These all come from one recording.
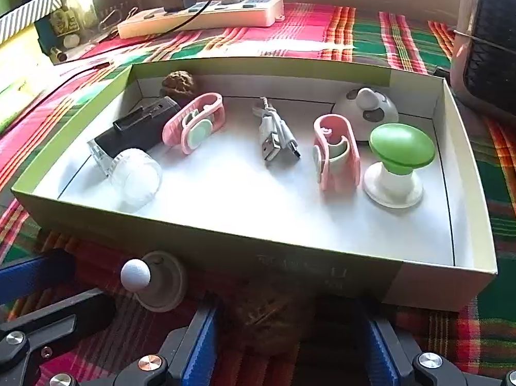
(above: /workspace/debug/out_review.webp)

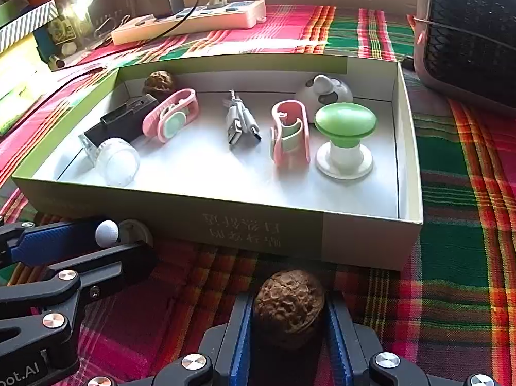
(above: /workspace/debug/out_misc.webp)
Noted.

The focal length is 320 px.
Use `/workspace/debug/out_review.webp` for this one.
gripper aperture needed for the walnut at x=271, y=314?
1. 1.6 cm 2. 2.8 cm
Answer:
2
